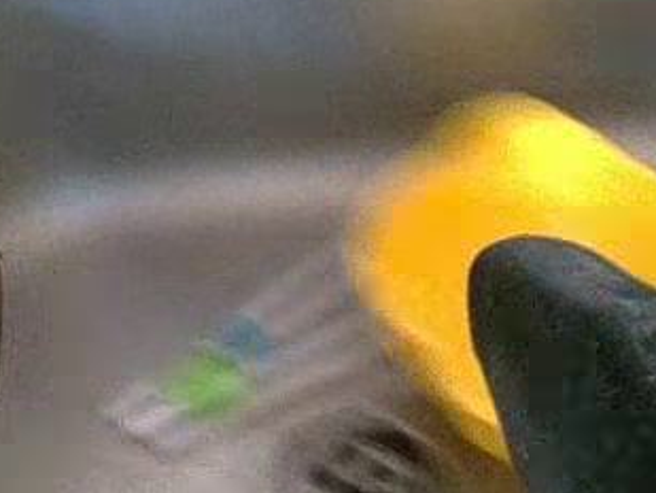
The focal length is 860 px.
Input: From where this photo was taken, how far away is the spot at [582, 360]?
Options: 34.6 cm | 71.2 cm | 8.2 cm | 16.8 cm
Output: 8.2 cm
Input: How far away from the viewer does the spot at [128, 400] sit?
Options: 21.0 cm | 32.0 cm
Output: 32.0 cm
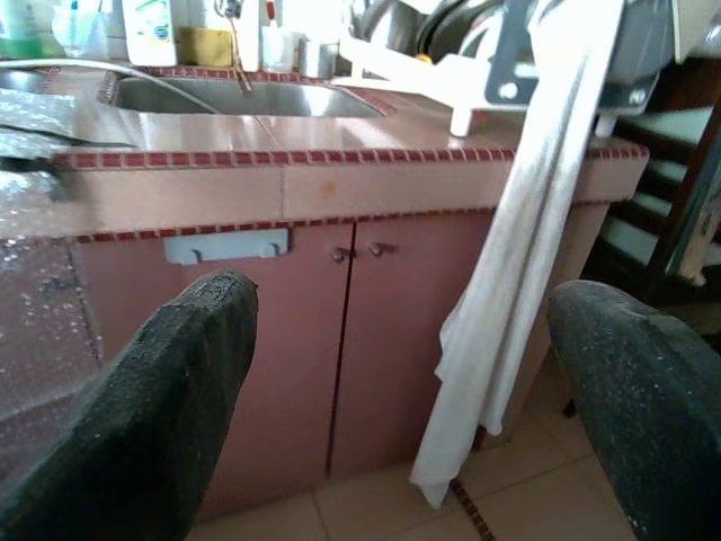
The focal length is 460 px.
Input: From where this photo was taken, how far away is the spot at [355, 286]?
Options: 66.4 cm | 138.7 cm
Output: 66.4 cm
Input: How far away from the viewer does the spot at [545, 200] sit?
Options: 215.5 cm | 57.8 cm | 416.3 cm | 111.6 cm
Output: 57.8 cm
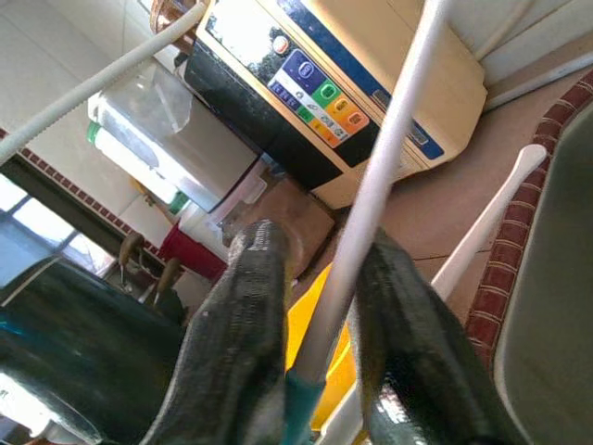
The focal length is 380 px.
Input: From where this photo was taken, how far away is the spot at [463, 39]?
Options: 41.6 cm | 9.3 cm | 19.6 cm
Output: 41.6 cm
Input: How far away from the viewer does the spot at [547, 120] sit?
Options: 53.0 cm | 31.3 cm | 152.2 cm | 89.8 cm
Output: 31.3 cm
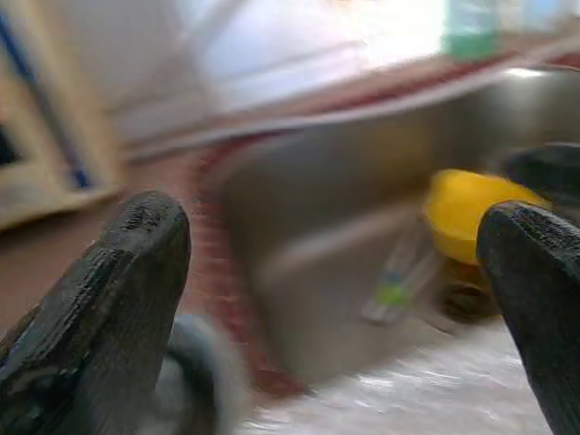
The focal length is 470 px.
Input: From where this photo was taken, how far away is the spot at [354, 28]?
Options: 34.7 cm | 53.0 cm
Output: 53.0 cm
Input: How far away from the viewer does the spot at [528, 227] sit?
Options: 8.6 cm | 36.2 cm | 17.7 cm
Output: 8.6 cm
